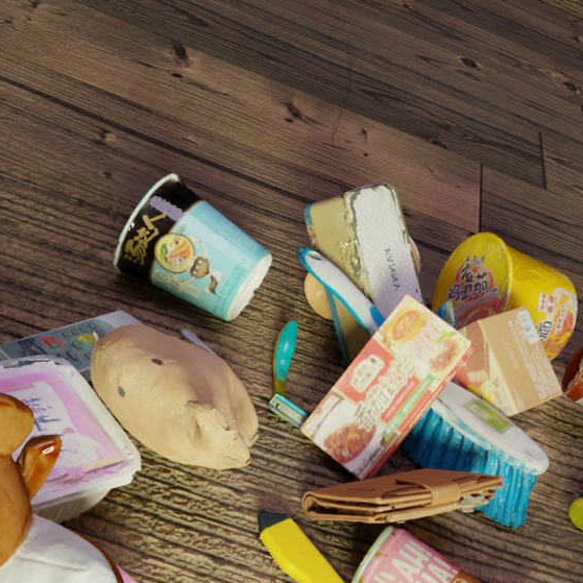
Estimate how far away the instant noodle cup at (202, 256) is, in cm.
91.8
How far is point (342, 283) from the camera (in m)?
0.988
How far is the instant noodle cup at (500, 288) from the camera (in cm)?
103.6
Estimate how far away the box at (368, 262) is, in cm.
94.4
